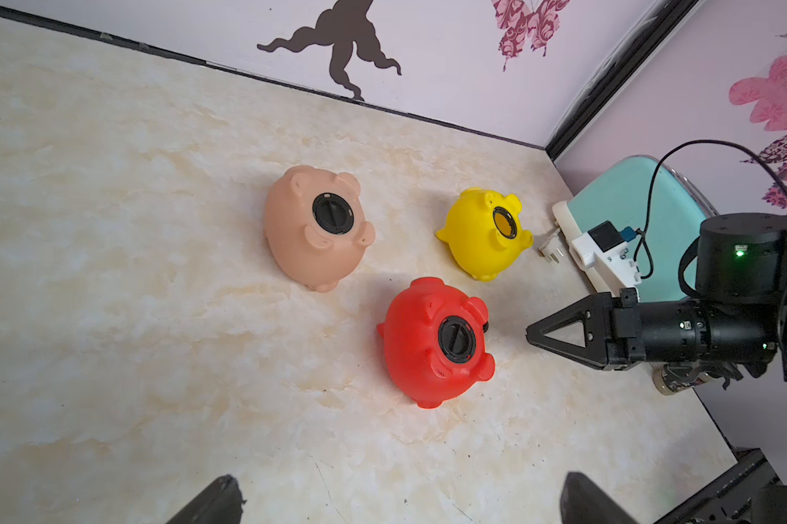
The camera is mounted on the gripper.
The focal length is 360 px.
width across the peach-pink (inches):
4
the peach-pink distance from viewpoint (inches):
14
